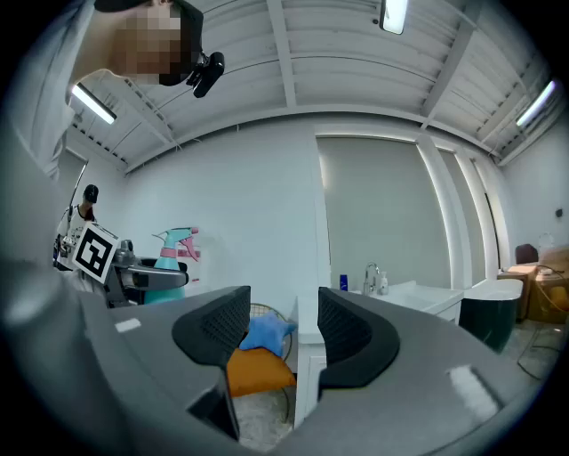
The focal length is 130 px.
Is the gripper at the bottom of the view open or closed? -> The gripper is open, with a gap between its two jaws.
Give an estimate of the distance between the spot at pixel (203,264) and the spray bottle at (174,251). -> 106.3 centimetres.
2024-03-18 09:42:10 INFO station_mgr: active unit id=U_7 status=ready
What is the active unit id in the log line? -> U_7
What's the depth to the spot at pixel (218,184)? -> 127.9 centimetres.
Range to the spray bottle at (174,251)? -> 21.3 centimetres.
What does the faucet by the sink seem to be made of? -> The faucet seems to be made of shiny metal.
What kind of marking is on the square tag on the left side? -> It has a black and white blocky pattern, like a fiducial marker.
